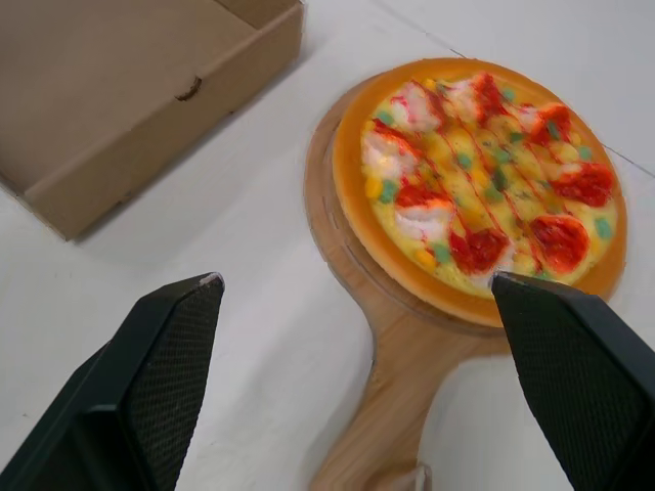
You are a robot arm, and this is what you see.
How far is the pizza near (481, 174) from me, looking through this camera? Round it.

Approx. 9 inches.

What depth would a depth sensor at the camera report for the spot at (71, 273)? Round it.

Approx. 8 inches.

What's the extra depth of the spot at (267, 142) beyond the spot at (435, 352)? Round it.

Approx. 2 inches.

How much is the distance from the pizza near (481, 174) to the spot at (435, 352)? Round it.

Approx. 4 inches.

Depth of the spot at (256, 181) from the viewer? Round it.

Approx. 9 inches.

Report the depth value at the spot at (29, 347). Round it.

Approx. 8 inches.

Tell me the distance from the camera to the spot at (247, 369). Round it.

Approx. 8 inches.

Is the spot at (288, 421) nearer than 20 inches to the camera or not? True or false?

True.

